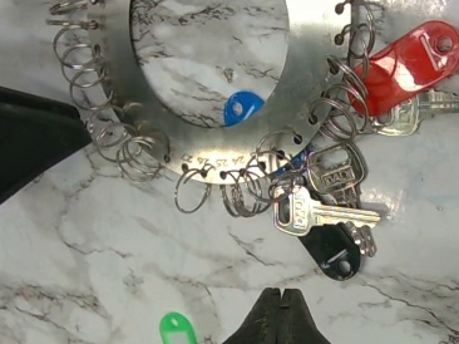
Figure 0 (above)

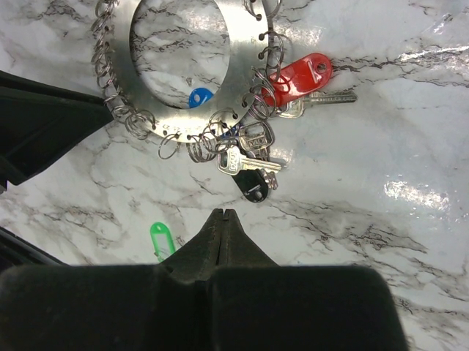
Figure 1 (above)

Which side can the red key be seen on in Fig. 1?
Right

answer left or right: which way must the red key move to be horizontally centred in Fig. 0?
Left

